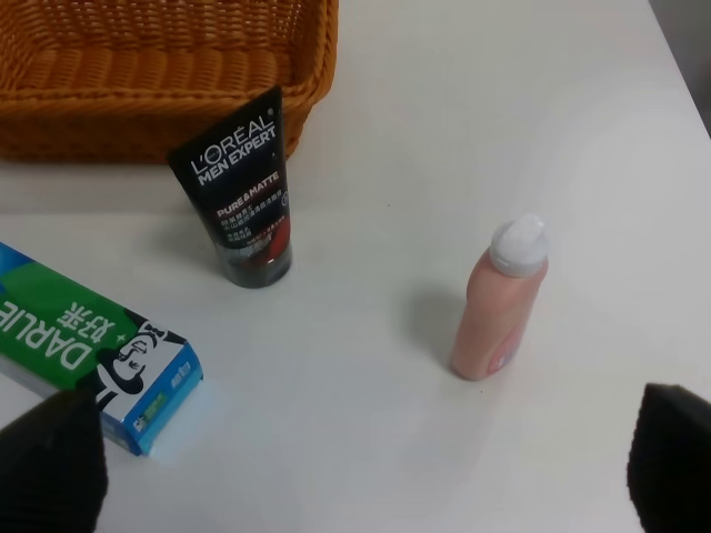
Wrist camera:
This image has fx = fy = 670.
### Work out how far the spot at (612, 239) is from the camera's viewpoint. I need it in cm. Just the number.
47.5

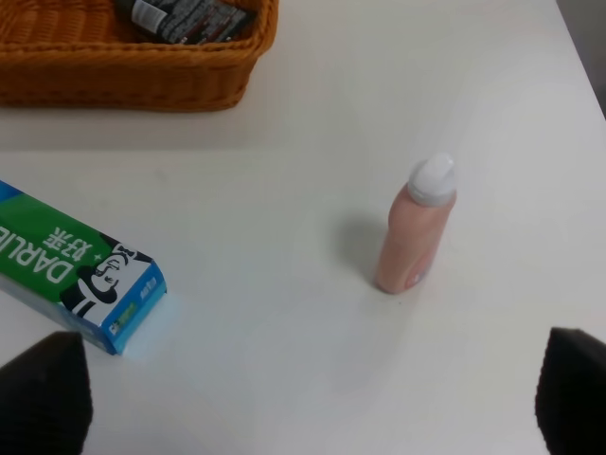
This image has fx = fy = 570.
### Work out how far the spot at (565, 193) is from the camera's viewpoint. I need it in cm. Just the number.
47.1

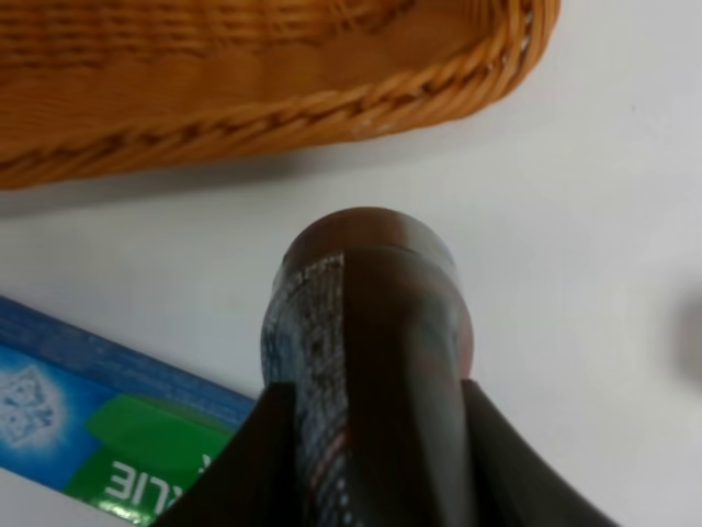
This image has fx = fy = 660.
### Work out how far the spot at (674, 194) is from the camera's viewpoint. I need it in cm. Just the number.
27.2

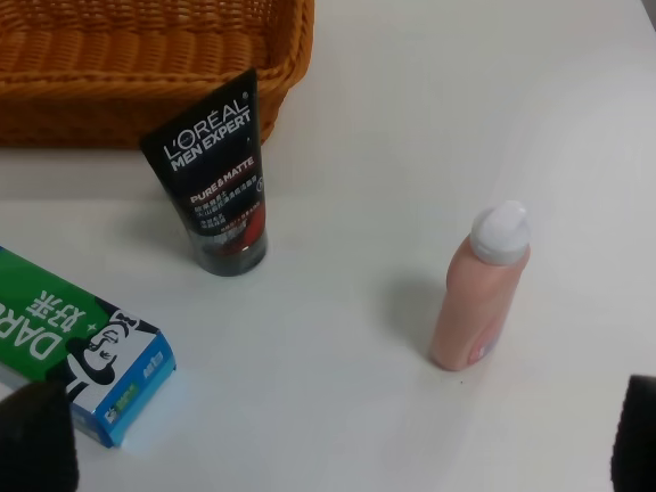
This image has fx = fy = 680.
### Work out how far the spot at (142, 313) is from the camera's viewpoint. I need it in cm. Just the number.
43.6

